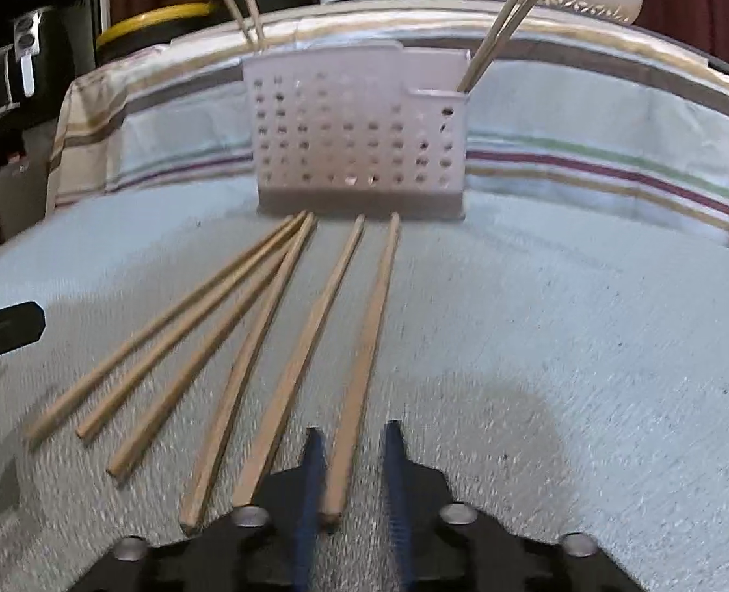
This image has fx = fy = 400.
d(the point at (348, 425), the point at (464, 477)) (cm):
4
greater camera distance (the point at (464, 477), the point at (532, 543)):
point at (464, 477)
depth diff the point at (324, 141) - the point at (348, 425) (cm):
18
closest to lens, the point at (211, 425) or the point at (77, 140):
point at (211, 425)
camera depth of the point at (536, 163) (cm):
45
